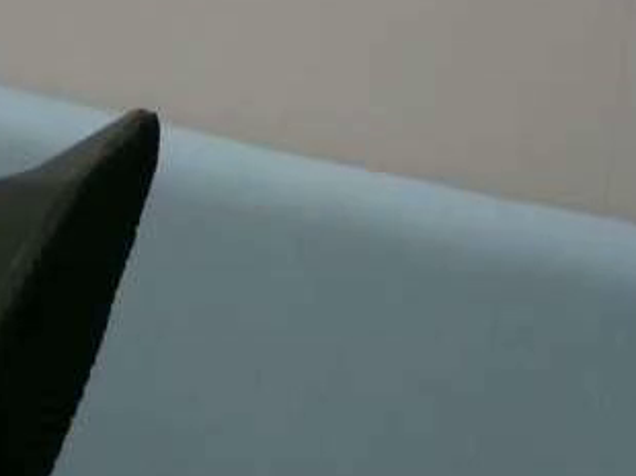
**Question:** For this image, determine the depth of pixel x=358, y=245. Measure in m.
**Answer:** 0.37 m.

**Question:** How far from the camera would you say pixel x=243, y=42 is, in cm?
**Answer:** 49 cm.

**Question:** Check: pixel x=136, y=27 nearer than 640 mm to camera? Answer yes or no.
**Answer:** Yes.

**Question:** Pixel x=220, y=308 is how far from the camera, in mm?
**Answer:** 397 mm.

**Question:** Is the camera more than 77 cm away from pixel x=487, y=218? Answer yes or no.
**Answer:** No.

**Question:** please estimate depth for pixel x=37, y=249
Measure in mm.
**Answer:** 88 mm.

